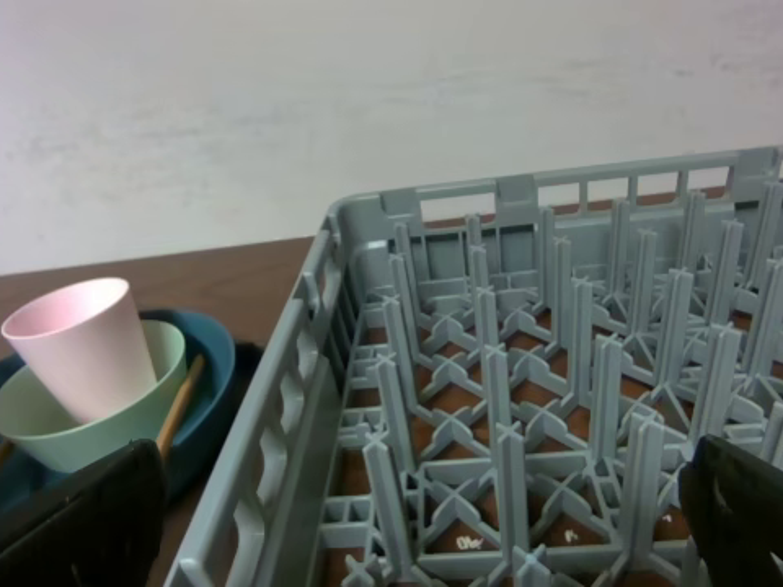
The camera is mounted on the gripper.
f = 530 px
Input: Someone who gets it right says the cup is on which side of the gripper in the camera view, left or right?
Output: Left
Input: Which way should the cup slide to get farther from the centre of the photo, right or left?
Output: Left
